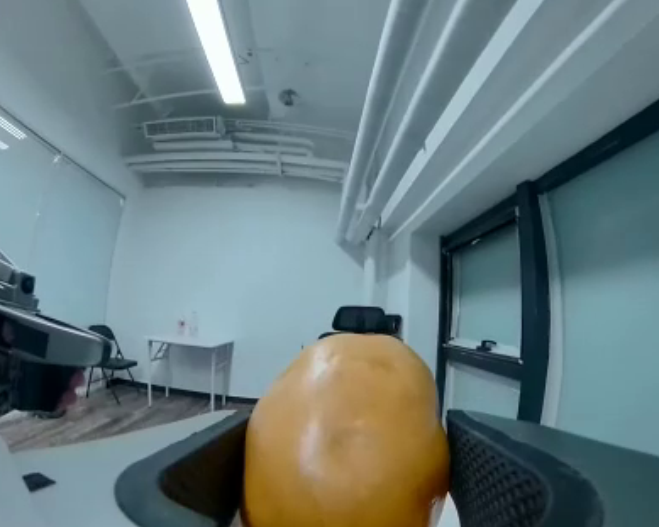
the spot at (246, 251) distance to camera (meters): 3.08
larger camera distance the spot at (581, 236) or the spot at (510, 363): spot at (510, 363)
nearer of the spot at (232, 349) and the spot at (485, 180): spot at (485, 180)
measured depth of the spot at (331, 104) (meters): 2.67
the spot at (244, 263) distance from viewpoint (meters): 3.05
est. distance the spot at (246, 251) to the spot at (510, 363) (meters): 2.87
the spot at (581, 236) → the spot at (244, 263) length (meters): 3.07
